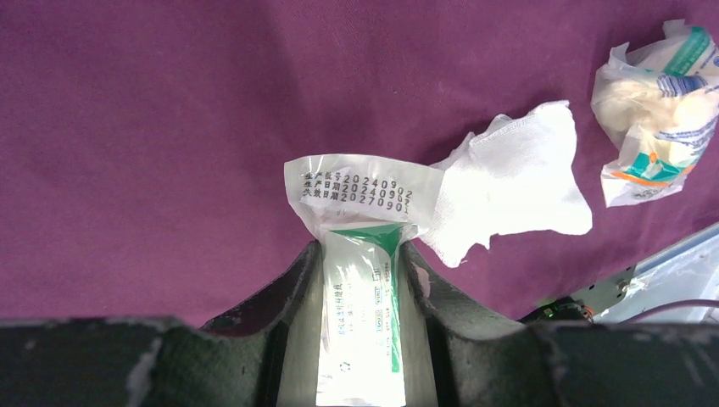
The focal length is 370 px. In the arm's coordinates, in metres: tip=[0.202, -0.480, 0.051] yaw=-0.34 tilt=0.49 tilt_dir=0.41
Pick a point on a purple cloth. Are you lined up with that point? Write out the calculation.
Purple cloth: at (168, 95)
Where the gripper would land: (360, 250)
Offset right in the picture ≈ -0.057 m
Offset up in the picture ≈ 0.060 m
Picture right, in the arm's axes = (cos(yaw), sin(yaw)) = (cos(-0.34), sin(-0.34)) = (0.943, -0.333)
Picture up, in the arm's axes = (-sin(yaw), cos(yaw)) = (0.333, 0.943)
Move = offset right × picture right + offset up × picture up = -0.057 × (0.943, -0.333) + 0.060 × (0.333, 0.943) = (-0.034, 0.076) m
Target = tip + move = (0.202, -0.480) + (-0.034, 0.076) = (0.168, -0.404) m
Distance to move = √((-0.034)² + 0.076²) = 0.083 m
Lined up (within 0.02 m)? 0.083 ≥ 0.02, so no
